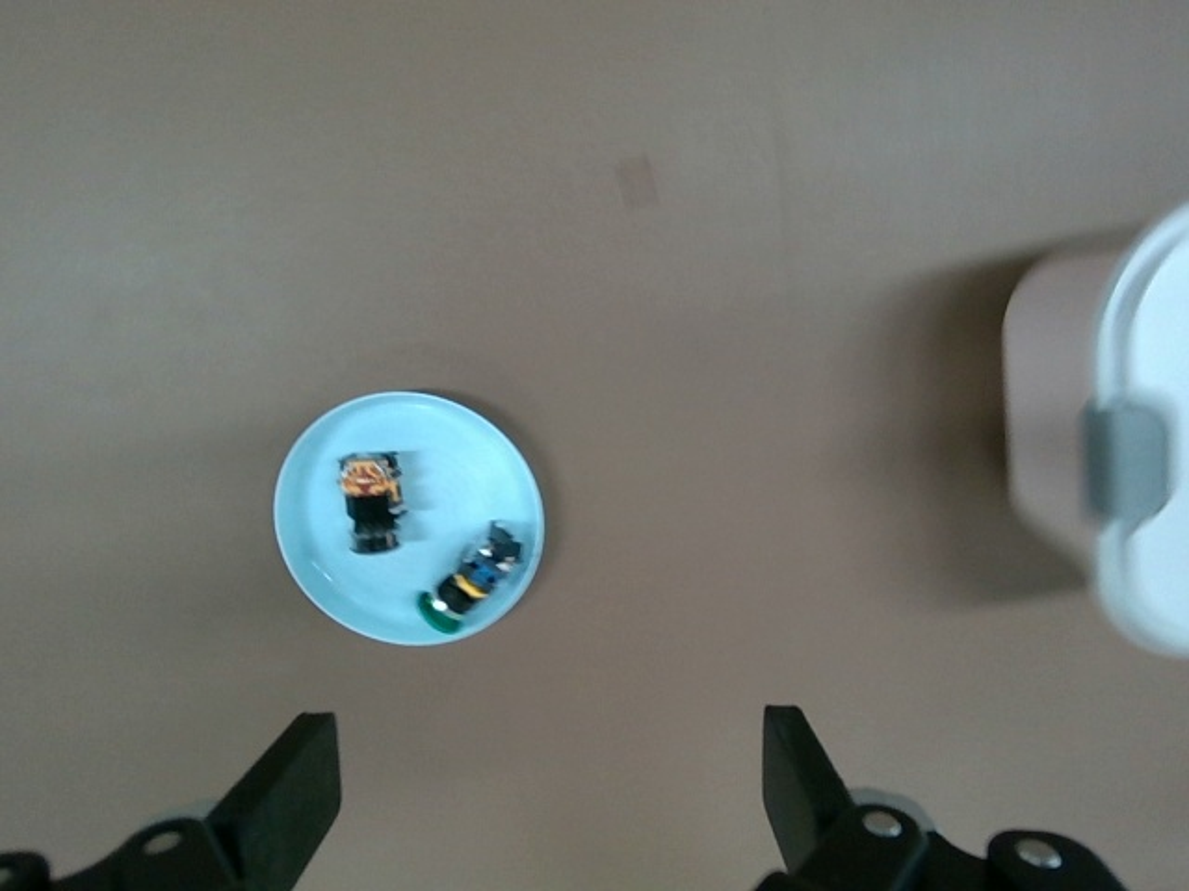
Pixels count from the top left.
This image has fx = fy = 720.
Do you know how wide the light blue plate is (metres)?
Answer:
0.188m.
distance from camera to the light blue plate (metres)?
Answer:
0.510m.
